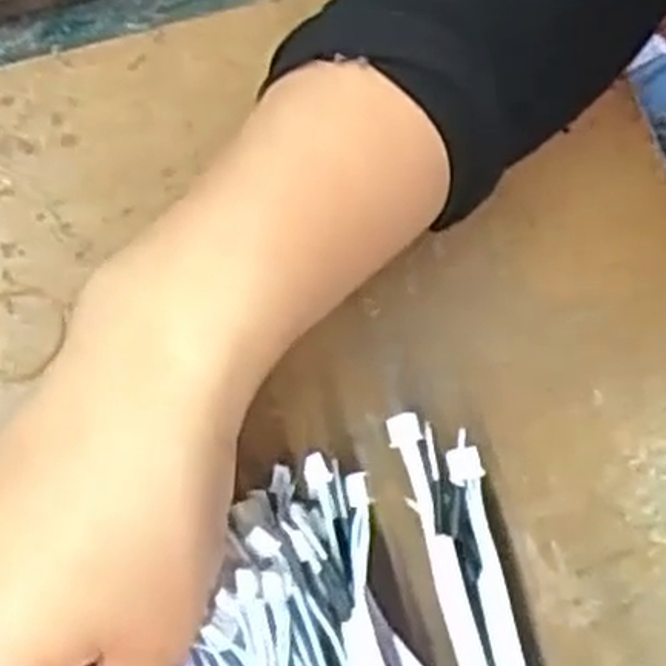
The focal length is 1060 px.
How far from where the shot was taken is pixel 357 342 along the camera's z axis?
33.2 centimetres

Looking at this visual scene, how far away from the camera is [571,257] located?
34.8 cm

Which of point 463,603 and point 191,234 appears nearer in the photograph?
point 191,234

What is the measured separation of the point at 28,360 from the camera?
1.075 feet

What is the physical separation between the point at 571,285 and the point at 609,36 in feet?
0.27

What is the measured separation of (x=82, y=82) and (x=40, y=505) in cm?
16.6

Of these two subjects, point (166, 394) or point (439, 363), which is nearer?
point (166, 394)

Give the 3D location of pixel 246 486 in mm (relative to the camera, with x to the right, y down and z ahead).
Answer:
(-26, 46, 323)

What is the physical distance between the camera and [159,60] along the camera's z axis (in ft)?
1.16

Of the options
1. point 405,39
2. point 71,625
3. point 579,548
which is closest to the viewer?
point 71,625

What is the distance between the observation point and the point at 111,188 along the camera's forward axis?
1.120 ft

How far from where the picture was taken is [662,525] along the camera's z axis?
328mm

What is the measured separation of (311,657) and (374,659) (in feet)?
0.06

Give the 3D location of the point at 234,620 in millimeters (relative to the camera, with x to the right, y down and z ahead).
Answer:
(-26, 74, 284)

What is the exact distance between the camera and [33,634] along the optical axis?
0.777 feet

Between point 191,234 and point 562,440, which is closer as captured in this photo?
point 191,234

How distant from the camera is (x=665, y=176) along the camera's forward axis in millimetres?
355

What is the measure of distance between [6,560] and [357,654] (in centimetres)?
10.1

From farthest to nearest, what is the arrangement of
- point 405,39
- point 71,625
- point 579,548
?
point 579,548
point 405,39
point 71,625

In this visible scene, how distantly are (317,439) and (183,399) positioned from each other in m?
0.09

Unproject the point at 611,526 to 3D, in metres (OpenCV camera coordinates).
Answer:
(0.083, 0.057, 0.327)

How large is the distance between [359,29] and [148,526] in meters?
0.14

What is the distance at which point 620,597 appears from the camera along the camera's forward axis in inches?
12.71
